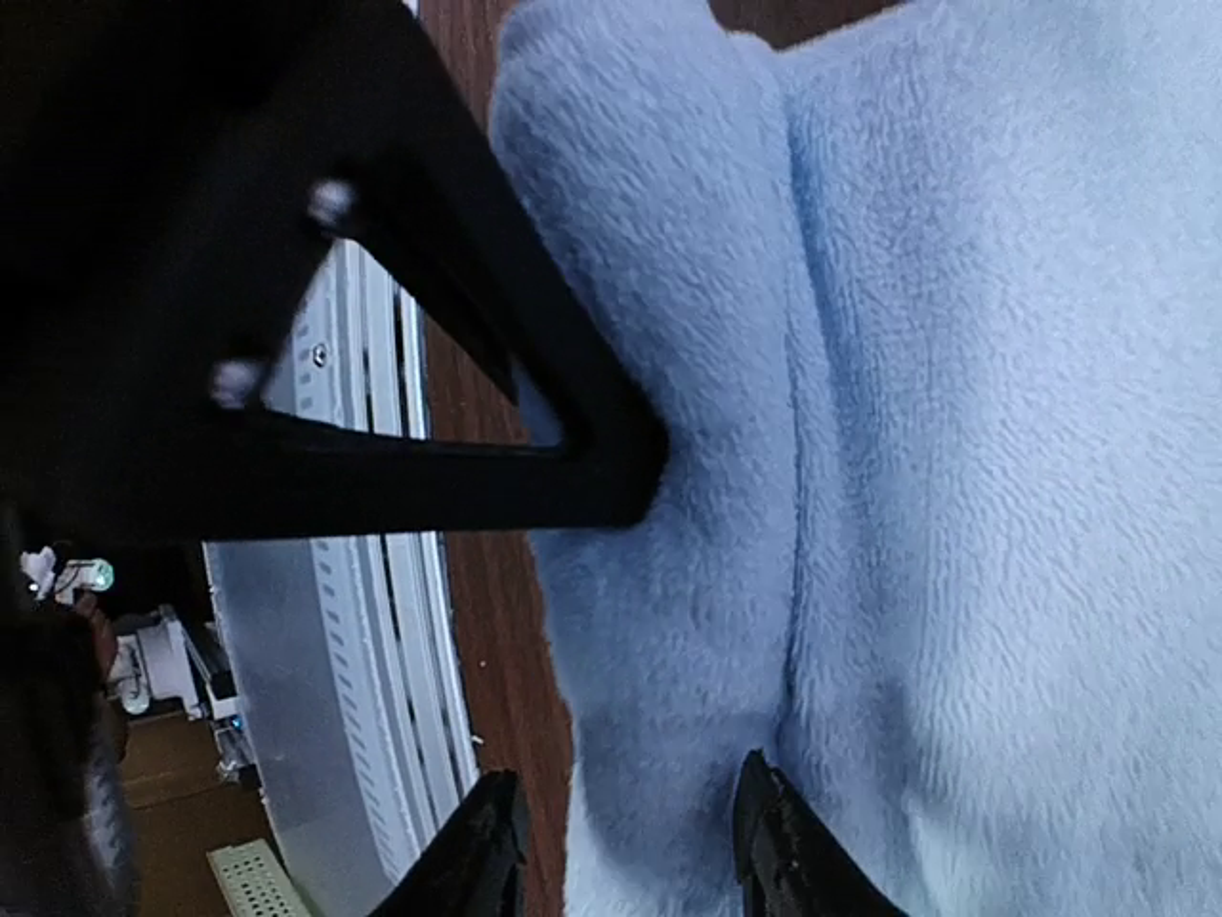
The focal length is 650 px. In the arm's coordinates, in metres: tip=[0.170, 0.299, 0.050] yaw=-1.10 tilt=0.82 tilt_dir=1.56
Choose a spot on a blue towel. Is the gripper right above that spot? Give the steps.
Blue towel: pixel (898, 258)
Where the gripper would land: (660, 784)
Gap right in the picture ~ 0.030 m
Gap up in the picture ~ 0.083 m
Picture right, in the arm's axes = (cos(yaw), sin(yaw)) = (cos(-1.10), sin(-1.10)) = (0.454, -0.891)
Picture up, in the arm's axes = (-sin(yaw), cos(yaw)) = (0.891, 0.454)
Move = gap right * picture right + gap up * picture up = 0.030 * (0.454, -0.891) + 0.083 * (0.891, 0.454) = (0.088, 0.011) m
Target = tip + move = (0.170, 0.299) + (0.088, 0.011) = (0.258, 0.310) m
Length of the move = sqrt(0.088**2 + 0.011**2) = 0.089 m
Lined up (within 0.02 m)? 0.089 >= 0.02, so no
